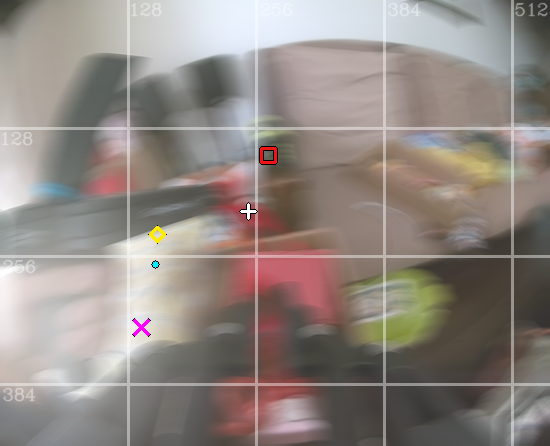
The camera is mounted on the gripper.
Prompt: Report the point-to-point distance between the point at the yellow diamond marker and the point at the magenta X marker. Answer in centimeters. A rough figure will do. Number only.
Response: 19

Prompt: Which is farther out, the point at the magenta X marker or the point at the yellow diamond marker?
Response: point at the yellow diamond marker

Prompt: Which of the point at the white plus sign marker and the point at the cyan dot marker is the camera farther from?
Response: point at the cyan dot marker

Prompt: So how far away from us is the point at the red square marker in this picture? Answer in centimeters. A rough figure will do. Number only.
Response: 47

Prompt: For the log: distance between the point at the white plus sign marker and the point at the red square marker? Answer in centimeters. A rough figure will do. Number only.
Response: 30

